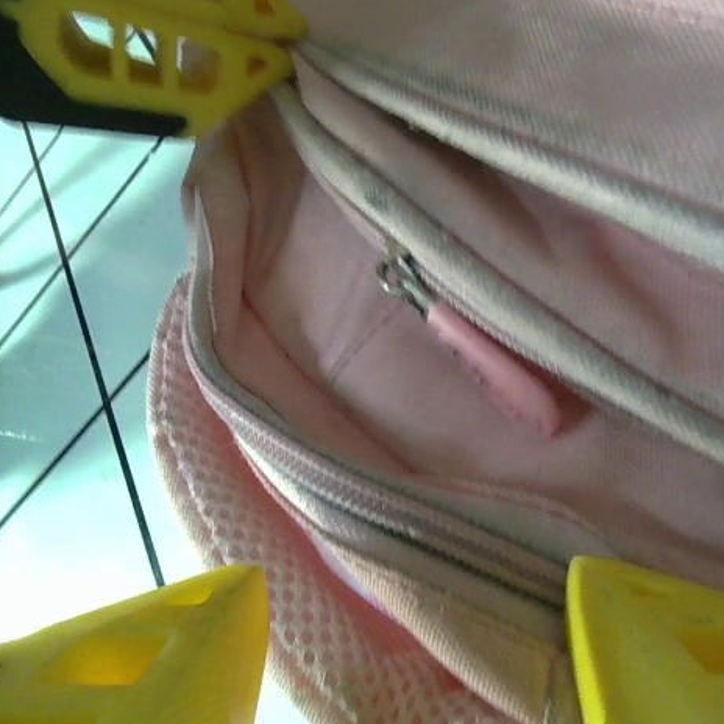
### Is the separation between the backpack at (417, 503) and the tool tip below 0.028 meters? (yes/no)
yes

